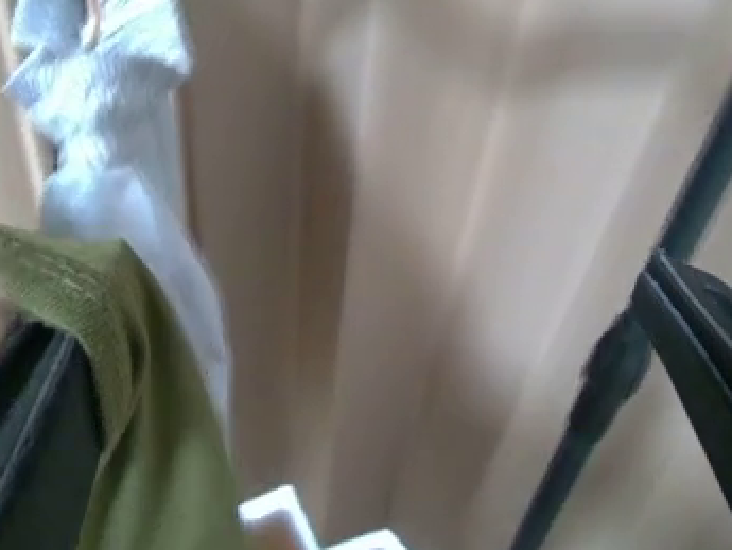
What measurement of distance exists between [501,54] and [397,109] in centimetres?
10.0

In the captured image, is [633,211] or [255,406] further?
[255,406]

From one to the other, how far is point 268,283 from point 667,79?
46.6 cm

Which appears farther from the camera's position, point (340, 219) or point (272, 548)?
point (272, 548)

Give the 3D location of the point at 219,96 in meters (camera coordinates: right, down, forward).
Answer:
(-0.137, -0.165, 0.643)

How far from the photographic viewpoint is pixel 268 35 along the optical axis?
1.932 ft

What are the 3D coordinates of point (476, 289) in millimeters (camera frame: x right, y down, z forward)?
(114, 16, 726)

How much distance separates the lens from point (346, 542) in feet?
3.546

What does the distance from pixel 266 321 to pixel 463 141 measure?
36.3 cm

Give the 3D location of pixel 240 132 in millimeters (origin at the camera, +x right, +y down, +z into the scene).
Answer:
(-122, -136, 665)

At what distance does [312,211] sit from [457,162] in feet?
0.522

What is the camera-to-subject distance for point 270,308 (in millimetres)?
838

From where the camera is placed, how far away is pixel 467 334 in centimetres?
77.3

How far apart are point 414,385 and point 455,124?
14.62 inches

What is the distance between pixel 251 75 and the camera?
0.620 m

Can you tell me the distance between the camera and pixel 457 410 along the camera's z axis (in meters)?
0.864

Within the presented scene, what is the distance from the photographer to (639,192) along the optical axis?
1.986ft

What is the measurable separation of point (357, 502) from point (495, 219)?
55.2cm

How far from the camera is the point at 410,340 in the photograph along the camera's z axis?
0.802 metres

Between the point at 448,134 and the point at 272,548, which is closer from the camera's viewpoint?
the point at 448,134

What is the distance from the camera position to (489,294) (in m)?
0.726
